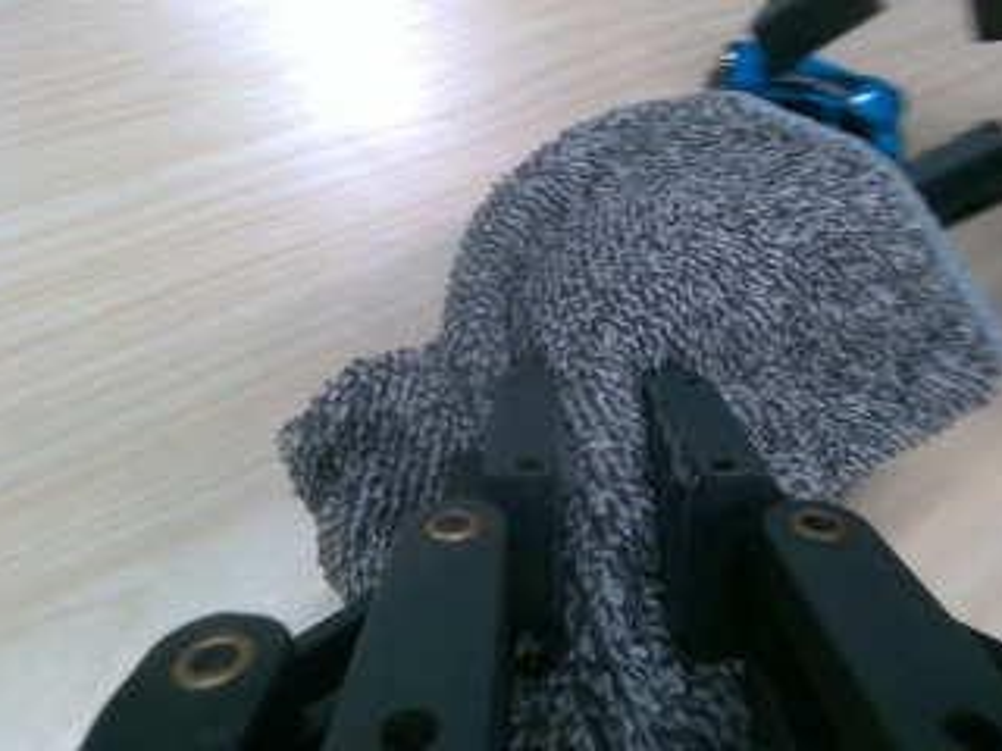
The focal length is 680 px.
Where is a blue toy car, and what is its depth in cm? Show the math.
Position in the image: (847, 101)
Opposite edges: (726, 53), (900, 124)
Apparent span = sqrt((900 - 726)^2 + (124 - 53)^2) = 188 px
Physical span ≈ 6.4 cm
Distance = focal length * physical span / apparent span = 680 * 6.4 / 188 = 23.1 cm
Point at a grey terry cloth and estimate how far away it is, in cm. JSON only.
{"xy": [706, 239], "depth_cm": 10.8}
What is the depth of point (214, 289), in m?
0.191
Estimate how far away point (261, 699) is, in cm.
5.2
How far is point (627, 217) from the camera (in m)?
0.113
